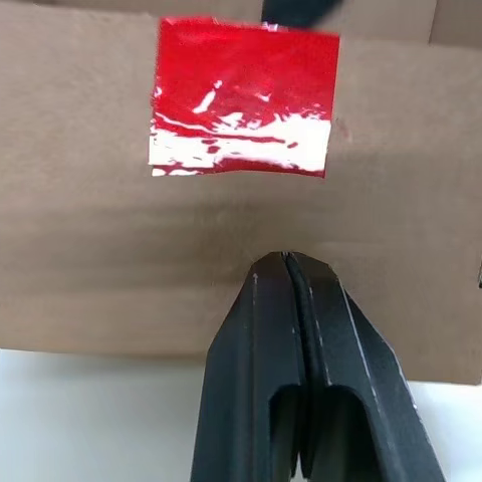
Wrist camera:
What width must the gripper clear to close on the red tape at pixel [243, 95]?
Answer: approx. 4.3 centimetres
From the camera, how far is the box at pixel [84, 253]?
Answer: approx. 9.5 centimetres
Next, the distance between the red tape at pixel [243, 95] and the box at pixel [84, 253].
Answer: approx. 5.4 centimetres
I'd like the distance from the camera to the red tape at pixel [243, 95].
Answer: approx. 9.2 centimetres
